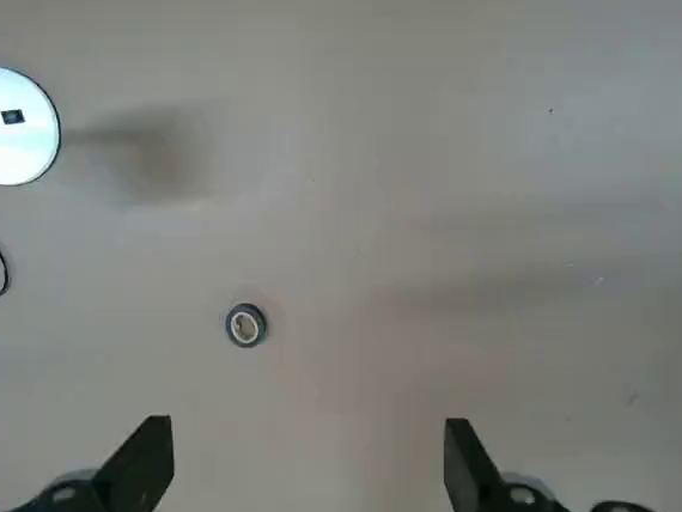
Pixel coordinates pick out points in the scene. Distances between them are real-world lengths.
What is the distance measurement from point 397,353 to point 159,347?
318 mm

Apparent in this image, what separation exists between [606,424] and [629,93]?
16.75 inches

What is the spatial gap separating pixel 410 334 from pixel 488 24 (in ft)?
1.265

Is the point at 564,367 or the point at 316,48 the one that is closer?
the point at 316,48

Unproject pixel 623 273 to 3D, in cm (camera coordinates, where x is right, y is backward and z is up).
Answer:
(36.0, -59.0, -2.2)

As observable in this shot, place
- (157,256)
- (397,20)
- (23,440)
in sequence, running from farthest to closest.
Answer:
(23,440)
(157,256)
(397,20)

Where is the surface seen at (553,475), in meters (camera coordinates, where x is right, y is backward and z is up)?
(0.295, -0.631, -0.305)

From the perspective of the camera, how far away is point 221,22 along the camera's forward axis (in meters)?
0.555

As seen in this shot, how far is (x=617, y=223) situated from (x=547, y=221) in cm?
8.8

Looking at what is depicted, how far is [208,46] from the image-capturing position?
0.559 metres

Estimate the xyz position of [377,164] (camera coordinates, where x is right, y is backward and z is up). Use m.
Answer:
(0.045, -0.576, 0.112)

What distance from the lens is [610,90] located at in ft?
1.836

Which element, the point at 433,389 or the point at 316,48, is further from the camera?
the point at 433,389

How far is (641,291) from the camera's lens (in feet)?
1.947

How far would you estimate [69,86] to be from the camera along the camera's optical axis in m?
0.569

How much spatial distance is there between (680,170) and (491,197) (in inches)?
9.10

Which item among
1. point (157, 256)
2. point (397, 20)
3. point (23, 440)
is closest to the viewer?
point (397, 20)

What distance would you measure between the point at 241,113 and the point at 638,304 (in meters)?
0.558

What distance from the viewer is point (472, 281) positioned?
595mm

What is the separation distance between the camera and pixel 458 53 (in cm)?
55.6

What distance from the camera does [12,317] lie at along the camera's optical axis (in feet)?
2.006

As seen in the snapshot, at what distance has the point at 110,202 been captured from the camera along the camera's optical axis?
0.588 meters

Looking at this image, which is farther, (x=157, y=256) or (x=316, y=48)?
(x=157, y=256)
